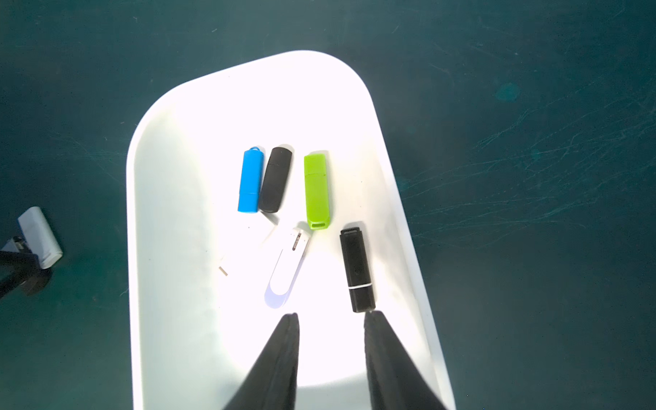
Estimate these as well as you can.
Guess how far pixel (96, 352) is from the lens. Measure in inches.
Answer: 8.2 inches
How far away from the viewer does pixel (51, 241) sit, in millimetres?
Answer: 226 millimetres
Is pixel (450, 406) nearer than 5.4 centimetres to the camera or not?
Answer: no
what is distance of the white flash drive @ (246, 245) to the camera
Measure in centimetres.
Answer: 21.0 centimetres
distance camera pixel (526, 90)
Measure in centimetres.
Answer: 21.3 centimetres
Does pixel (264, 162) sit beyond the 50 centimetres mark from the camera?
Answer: no
